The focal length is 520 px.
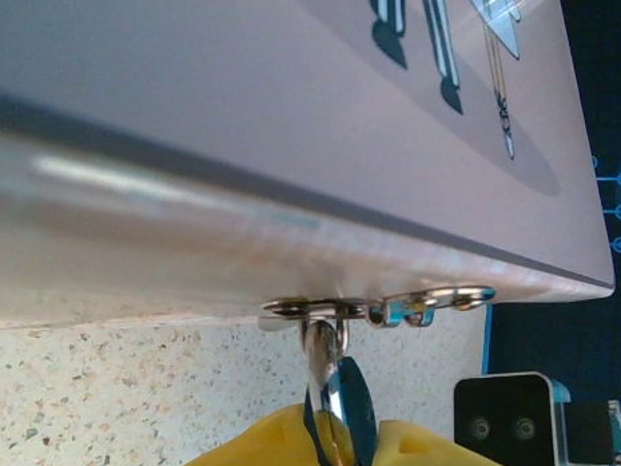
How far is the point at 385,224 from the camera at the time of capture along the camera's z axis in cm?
6.2

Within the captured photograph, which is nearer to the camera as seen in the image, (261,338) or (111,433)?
(111,433)

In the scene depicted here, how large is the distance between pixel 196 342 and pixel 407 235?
154 mm

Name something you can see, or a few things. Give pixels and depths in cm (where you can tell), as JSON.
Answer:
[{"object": "metal hasp", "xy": [378, 307]}, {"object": "padlock", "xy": [347, 413], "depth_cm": 7.8}]

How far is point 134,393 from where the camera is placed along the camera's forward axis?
0.583 ft

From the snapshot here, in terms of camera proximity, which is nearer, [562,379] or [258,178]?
[258,178]

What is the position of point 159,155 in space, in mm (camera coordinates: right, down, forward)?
(-12, -6, 42)

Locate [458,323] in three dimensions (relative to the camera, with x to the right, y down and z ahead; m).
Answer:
(0.141, 0.086, 0.483)

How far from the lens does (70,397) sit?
159mm

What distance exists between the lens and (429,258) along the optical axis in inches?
2.69

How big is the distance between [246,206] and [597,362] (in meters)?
0.62

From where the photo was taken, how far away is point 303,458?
0.239 ft

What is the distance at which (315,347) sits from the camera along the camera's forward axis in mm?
79

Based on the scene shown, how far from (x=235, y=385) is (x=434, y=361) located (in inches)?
9.97

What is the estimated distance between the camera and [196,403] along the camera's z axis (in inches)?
7.99

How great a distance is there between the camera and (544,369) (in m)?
0.58

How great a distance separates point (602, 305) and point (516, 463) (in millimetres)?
445

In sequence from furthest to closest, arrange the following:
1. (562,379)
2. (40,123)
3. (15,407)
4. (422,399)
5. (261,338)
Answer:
(562,379) > (422,399) > (261,338) > (15,407) > (40,123)
